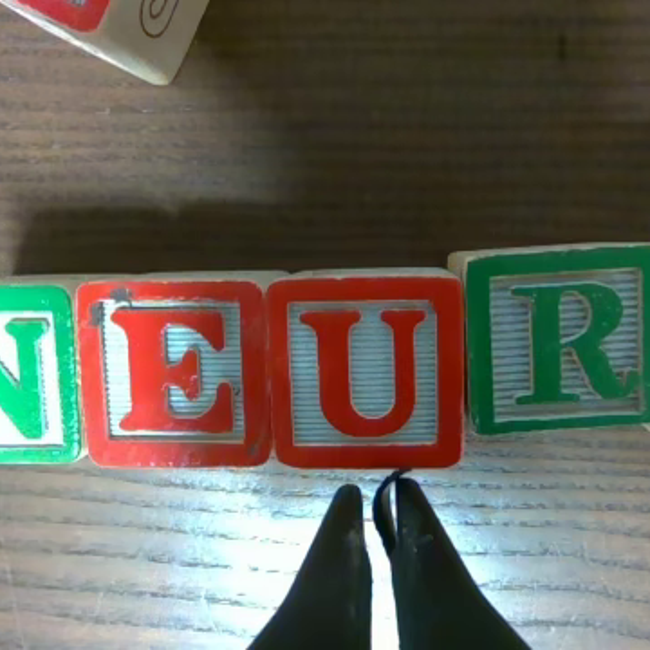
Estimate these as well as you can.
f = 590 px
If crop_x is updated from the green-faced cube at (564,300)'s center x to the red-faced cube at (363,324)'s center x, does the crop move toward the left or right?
left
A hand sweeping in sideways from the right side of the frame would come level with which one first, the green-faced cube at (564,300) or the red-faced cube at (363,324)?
the green-faced cube
